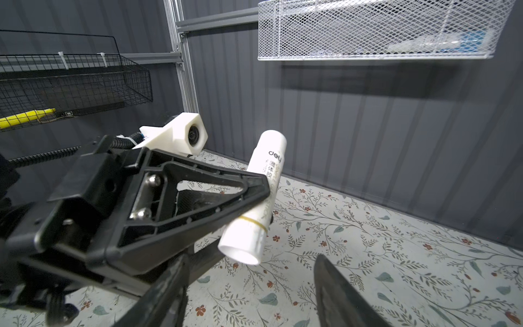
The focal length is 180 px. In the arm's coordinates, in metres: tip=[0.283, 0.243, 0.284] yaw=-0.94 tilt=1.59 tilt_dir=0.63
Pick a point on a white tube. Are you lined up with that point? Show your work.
White tube: at (240, 244)
Going straight down, the gripper lands at: (250, 264)
Gap right in the picture ≈ -0.005 m
Gap up in the picture ≈ 0.005 m
Picture right, in the arm's axes = (cos(yaw), sin(yaw)) = (cos(-0.94), sin(-0.94)) = (0.590, -0.808)
Picture up, in the arm's axes = (-sin(yaw), cos(yaw)) = (0.808, 0.590)
Move = gap right × picture right + gap up × picture up = -0.005 × (0.590, -0.808) + 0.005 × (0.808, 0.590) = (0.001, 0.007) m
Goal = tip + move = (0.283, 0.243) + (0.001, 0.007) = (0.284, 0.250) m
Distance to move = √(0.001² + 0.007²) = 0.007 m
Lined up (within 0.02 m)? 0.007 < 0.02, so yes
